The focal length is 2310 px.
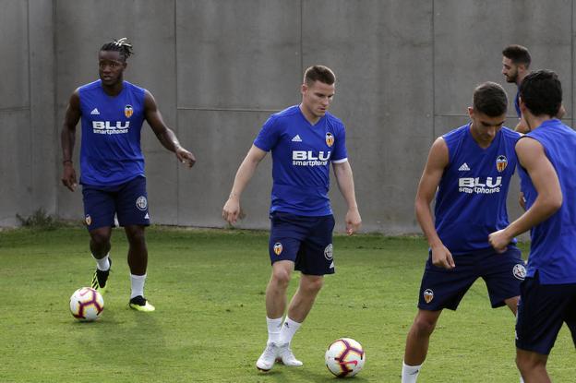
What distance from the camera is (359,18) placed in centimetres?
2953

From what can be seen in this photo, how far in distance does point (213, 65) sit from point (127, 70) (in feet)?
4.56

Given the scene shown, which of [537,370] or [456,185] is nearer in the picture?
[537,370]

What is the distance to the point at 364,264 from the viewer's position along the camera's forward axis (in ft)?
84.6

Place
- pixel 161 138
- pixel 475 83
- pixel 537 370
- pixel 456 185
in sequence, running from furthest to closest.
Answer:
pixel 475 83 → pixel 161 138 → pixel 456 185 → pixel 537 370

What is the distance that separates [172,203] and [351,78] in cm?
328

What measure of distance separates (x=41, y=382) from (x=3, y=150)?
15801 millimetres

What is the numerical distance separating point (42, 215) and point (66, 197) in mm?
651

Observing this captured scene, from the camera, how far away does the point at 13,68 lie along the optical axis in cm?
3087

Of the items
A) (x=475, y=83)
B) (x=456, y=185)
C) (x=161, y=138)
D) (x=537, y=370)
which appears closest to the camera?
(x=537, y=370)

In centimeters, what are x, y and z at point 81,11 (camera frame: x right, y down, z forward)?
(-284, -248, 3173)

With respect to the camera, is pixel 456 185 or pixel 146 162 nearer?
pixel 456 185

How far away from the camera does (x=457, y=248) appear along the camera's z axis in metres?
13.8

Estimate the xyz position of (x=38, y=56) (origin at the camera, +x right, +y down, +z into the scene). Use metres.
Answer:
(-3.43, -1.85, 31.64)

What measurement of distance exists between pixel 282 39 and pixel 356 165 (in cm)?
193

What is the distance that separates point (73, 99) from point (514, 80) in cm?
405

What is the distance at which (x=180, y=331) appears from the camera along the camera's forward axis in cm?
1877

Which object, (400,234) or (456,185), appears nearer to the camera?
(456,185)

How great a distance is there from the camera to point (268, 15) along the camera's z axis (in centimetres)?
3014

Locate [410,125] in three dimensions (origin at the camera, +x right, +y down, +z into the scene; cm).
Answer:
(156, -85, 2937)

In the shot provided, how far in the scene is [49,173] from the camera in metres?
32.1

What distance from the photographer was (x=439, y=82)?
2912 centimetres

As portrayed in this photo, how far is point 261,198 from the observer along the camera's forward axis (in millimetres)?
30609
